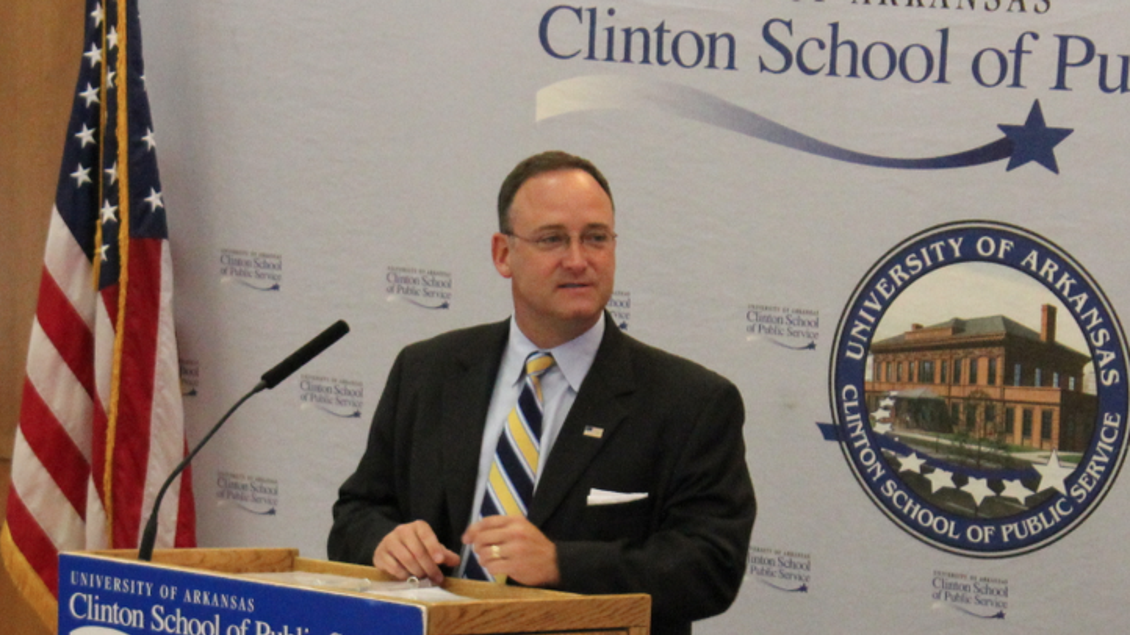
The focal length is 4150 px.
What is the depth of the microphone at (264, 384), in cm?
493.9
